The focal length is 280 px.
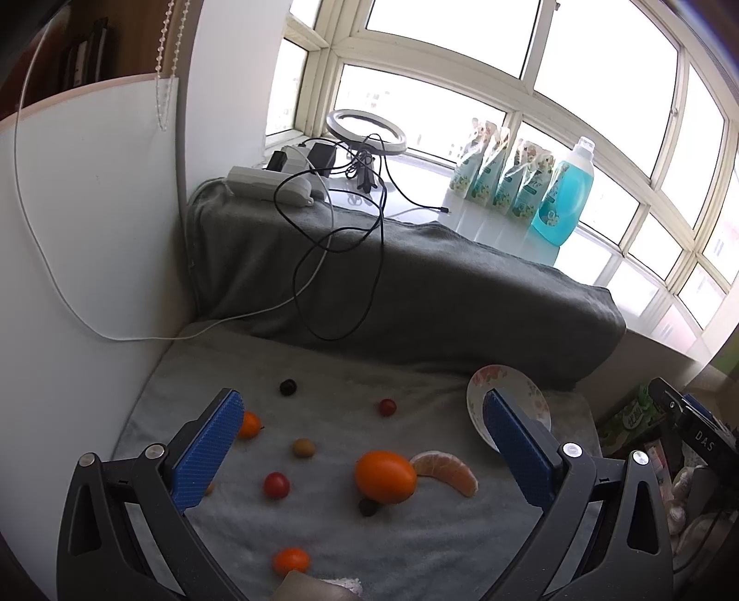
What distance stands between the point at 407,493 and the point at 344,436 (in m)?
0.120

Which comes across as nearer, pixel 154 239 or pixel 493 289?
pixel 154 239

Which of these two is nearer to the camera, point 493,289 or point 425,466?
point 425,466

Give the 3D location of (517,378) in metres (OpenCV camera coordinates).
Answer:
(0.282, 0.132, 0.459)

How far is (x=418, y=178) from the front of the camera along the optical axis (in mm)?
698

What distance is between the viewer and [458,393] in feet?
1.444

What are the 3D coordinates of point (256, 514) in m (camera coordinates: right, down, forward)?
(-0.124, 0.239, 0.247)

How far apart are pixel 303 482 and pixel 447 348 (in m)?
0.306

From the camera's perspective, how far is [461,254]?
385mm

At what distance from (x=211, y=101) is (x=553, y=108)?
3.644 feet

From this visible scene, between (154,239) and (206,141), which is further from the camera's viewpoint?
(206,141)

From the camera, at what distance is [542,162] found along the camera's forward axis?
1.896 feet

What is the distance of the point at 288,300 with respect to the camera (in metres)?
0.433

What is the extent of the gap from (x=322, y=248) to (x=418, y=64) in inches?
33.48

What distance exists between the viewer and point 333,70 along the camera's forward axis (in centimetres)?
74.1

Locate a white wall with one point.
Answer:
(88,231)

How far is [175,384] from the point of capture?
1.105 ft

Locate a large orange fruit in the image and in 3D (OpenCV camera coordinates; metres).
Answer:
(384, 476), at (0.023, 0.186, 0.272)

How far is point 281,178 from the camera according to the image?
13.70 inches

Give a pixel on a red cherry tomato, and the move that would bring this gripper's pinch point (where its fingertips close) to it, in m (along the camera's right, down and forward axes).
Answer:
[276,484], offset (-0.099, 0.166, 0.136)

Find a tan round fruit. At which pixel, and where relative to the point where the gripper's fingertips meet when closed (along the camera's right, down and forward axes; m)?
[304,447], offset (-0.074, 0.138, 0.184)

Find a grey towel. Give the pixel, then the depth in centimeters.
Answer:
(324, 523), 26.0 centimeters

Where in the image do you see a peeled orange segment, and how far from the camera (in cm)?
[446,470], 32.6 cm
